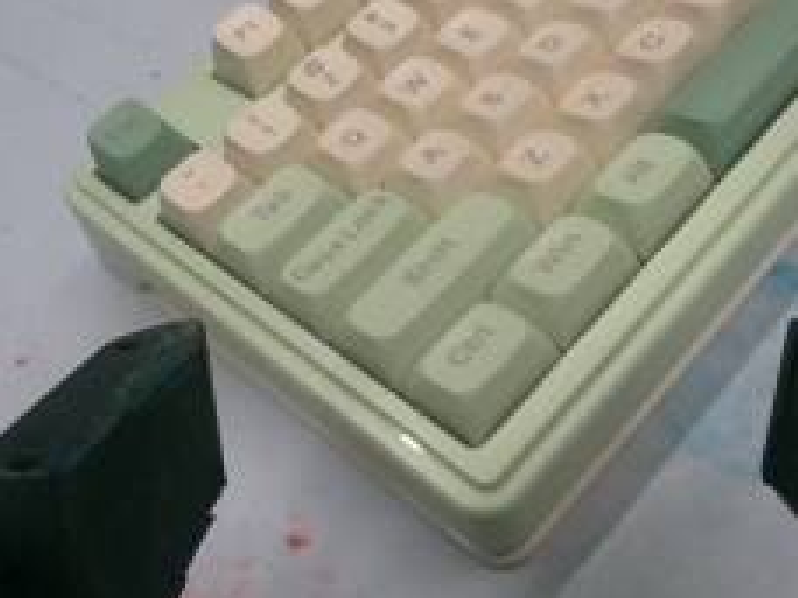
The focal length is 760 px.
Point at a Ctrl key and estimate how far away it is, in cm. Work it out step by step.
Position in the image: (488, 361)
Endpoints: (437, 419), (522, 322)
Span in the image = √((522 − 437)² + (419 − 322)²) = 129 px
True span ≈ 2.2 cm
Distance = focal length × true span ÷ span in the image = 760 × 2.2 ÷ 129 = 13.0 cm
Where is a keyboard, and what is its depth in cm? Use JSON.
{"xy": [463, 197], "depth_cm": 14.5}
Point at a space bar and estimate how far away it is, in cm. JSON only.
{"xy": [740, 89], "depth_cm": 14.3}
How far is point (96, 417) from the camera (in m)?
0.078
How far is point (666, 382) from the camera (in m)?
0.143
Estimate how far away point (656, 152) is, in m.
0.140
